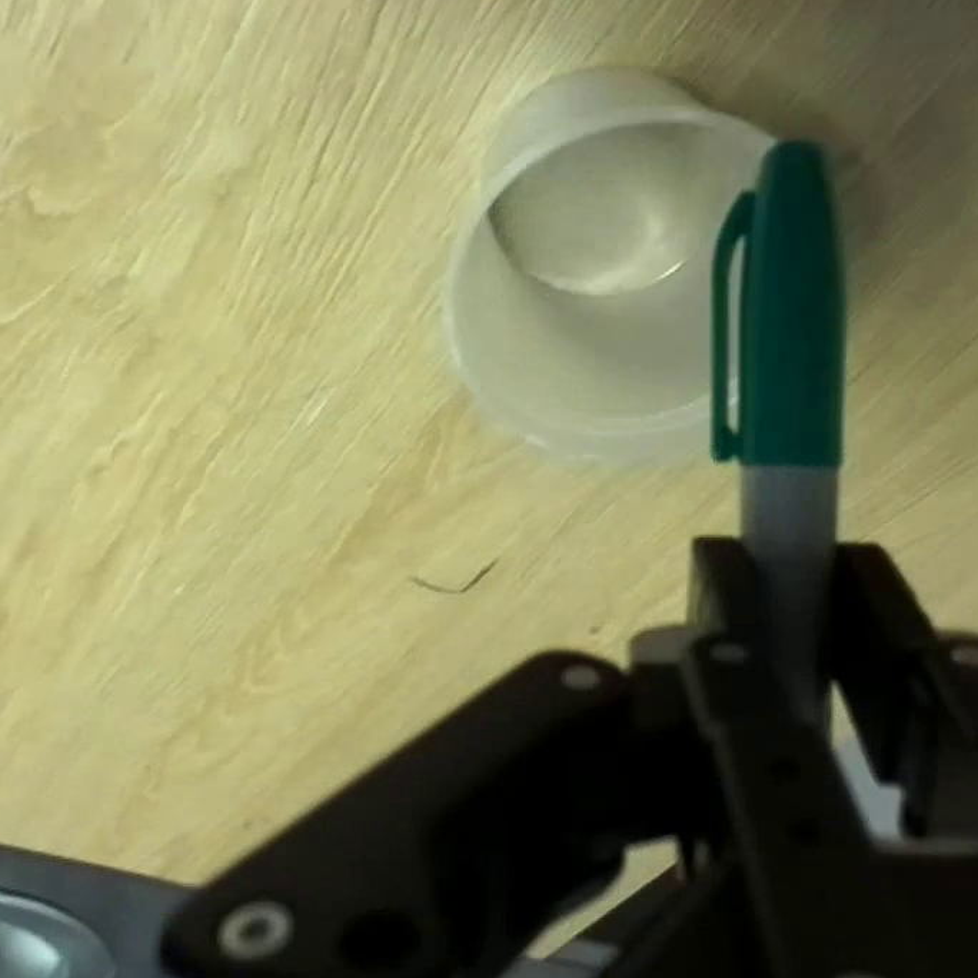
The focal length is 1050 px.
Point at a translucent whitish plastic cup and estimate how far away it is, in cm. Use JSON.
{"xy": [619, 166], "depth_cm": 35.1}
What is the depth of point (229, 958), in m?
0.079
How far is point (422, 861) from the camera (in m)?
0.090
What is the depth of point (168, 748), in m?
0.513
